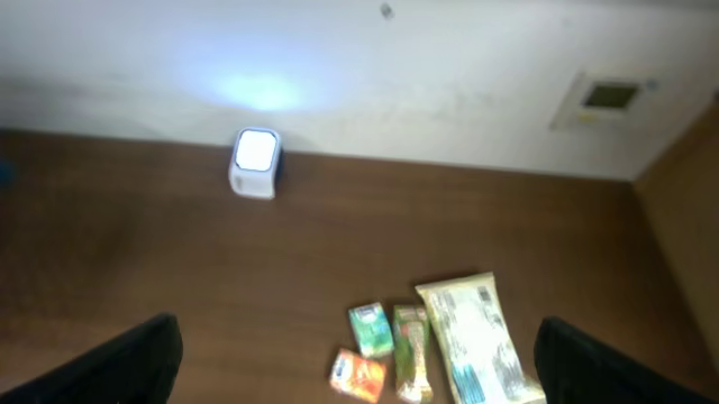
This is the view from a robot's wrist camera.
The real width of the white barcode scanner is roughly 10 cm.
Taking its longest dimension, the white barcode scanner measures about 15 cm.
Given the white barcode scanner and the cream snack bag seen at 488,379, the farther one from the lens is the white barcode scanner.
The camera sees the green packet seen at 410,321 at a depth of 57 cm.
